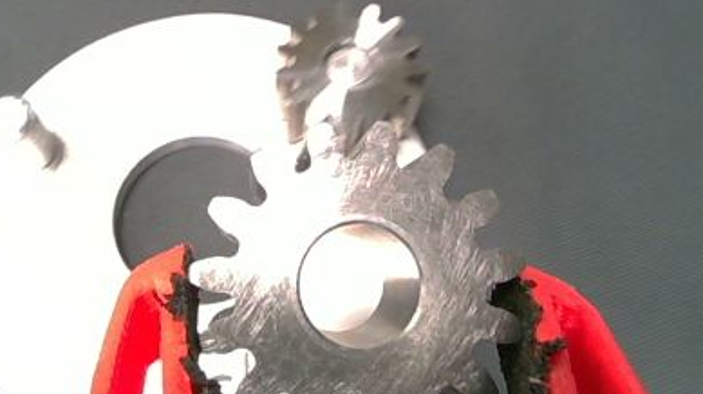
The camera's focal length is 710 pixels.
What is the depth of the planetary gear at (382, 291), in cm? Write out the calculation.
Physical size: about 3.9 cm
Opposite edges: (205, 336), (513, 259)
Size in pixels = sqrt((513 - 205)^2 + (336 - 259)^2) = 317 px
Distance from the camera = focal length * physical size / size in pixels = 710 * 3.9 / 317 = 8.7 cm
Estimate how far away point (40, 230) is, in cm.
19.1
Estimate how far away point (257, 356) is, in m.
0.083
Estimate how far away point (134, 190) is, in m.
0.202
